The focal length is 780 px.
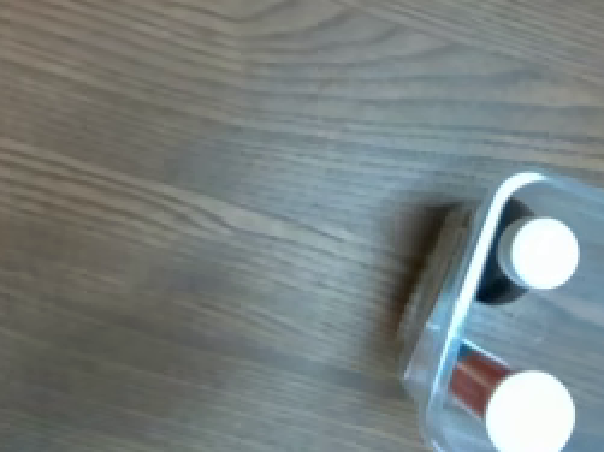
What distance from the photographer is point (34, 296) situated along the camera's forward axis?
408mm

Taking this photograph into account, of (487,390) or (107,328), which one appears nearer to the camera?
(487,390)

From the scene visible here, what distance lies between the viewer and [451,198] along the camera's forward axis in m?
0.434

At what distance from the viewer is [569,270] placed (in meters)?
0.323

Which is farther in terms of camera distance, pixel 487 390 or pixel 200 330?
pixel 200 330

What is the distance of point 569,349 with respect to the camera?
0.441 m

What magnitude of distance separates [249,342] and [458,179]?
146 mm

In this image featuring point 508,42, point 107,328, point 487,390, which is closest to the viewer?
point 487,390

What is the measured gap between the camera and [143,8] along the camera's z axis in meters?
0.416

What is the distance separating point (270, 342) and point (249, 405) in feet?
0.114

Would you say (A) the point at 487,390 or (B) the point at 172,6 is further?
(B) the point at 172,6

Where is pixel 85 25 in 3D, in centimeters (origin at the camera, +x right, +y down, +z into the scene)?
(-11.5, -10.7, 41.3)

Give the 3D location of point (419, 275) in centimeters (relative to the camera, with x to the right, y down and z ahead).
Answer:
(6.5, 2.7, 43.2)

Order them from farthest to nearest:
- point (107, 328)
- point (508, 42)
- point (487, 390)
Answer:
1. point (508, 42)
2. point (107, 328)
3. point (487, 390)

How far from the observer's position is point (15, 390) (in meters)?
0.406

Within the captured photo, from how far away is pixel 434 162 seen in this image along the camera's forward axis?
433mm

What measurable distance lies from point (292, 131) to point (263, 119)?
1.7 cm

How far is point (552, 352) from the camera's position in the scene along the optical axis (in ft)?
1.442

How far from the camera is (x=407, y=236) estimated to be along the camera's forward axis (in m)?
0.431

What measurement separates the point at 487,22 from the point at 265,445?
0.264m

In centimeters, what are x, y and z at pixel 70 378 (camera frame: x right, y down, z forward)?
(-11.9, 7.8, 40.9)

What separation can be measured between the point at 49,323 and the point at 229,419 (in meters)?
0.106

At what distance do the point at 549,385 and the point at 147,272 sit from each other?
0.703ft
